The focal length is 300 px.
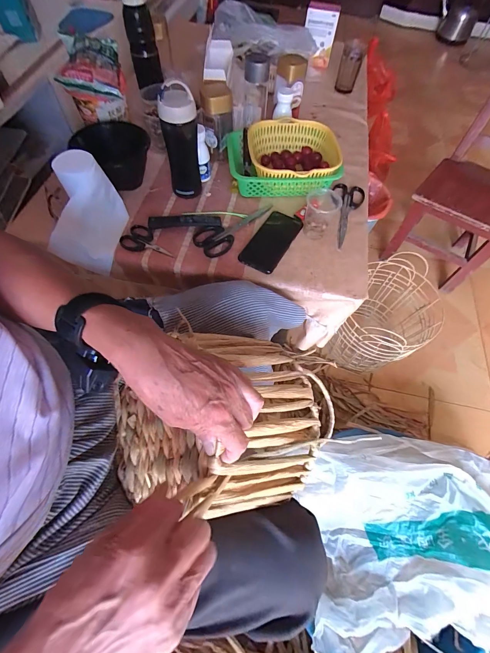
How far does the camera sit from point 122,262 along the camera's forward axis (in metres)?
0.588

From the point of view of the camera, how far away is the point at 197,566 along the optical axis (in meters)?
0.233

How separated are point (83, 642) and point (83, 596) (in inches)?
0.92

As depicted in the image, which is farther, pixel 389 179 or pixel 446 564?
pixel 389 179

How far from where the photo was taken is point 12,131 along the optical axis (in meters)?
0.802

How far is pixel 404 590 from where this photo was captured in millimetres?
601

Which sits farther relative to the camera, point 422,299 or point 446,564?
point 422,299

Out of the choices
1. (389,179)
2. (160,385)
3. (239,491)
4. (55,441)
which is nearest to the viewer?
(160,385)

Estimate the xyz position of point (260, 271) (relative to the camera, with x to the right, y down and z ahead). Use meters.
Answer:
(0.030, -0.107, 0.583)

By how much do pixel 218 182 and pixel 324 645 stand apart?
37.20 inches

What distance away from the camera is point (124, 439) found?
1.400ft

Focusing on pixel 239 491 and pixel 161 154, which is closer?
pixel 239 491

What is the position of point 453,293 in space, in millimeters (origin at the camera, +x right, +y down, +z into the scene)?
(757, -120, 1085)

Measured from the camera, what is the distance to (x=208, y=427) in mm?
274

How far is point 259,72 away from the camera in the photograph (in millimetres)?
624

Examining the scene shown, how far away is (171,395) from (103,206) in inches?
18.79

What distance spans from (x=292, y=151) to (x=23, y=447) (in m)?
0.790

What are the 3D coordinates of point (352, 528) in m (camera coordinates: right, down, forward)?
(0.229, 0.429, 0.636)

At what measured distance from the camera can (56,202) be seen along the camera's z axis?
2.108 feet

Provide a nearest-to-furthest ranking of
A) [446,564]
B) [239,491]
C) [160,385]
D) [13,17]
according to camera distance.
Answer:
[160,385] < [239,491] < [446,564] < [13,17]

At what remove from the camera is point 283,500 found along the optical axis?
1.344 ft

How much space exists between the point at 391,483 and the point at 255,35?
3.630 feet

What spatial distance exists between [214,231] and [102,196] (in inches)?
8.70
